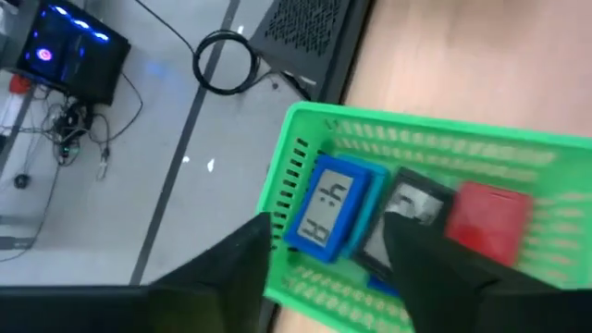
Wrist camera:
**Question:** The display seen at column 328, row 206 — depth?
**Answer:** 0.183 m

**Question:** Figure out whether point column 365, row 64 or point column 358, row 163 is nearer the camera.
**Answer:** point column 358, row 163

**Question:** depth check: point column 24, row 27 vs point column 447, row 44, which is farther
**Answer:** point column 24, row 27

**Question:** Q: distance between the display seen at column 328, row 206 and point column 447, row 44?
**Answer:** 0.137 m

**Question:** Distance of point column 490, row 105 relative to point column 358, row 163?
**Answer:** 0.088 m

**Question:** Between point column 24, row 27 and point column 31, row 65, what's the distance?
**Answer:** 0.191 m

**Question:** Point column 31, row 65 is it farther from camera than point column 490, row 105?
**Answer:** yes

